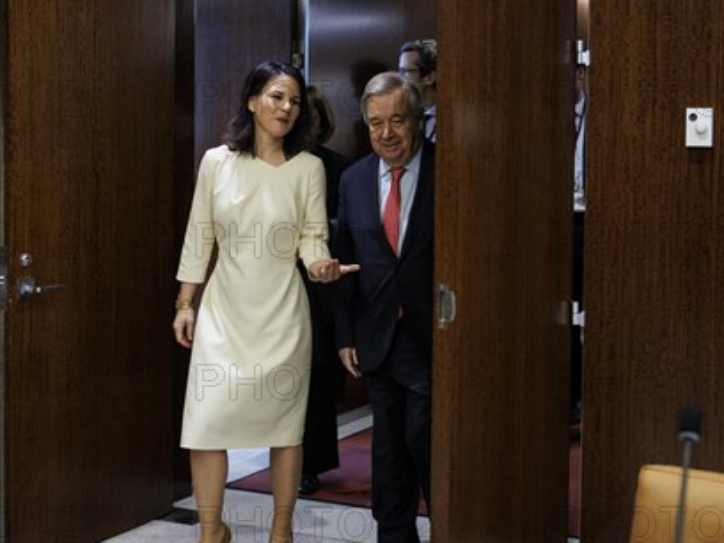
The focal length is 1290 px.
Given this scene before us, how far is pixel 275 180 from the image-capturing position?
155 inches

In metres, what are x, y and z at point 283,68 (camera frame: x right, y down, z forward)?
(-0.24, -0.63, 4.01)

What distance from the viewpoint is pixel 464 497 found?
3.37 m

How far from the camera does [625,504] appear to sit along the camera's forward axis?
3.96m

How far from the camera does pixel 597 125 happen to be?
3956 millimetres

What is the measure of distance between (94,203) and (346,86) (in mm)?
2333

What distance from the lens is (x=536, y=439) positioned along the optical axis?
150 inches

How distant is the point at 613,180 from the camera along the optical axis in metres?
3.94

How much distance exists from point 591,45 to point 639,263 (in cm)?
68

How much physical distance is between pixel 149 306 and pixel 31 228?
28.8 inches

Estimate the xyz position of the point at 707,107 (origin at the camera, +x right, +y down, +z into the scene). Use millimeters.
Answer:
(1016, -483, 3796)

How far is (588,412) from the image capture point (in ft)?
13.2

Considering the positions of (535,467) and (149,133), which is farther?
(149,133)

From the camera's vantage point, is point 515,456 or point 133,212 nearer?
point 515,456

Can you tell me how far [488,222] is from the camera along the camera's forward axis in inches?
135

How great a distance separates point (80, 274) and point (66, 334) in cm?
20

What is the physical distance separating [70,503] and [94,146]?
1159 millimetres

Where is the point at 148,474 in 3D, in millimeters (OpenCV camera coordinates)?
(-765, 727, 4604)

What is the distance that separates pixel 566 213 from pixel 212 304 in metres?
1.12

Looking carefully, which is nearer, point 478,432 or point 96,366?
point 478,432

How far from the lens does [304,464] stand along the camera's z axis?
501 cm
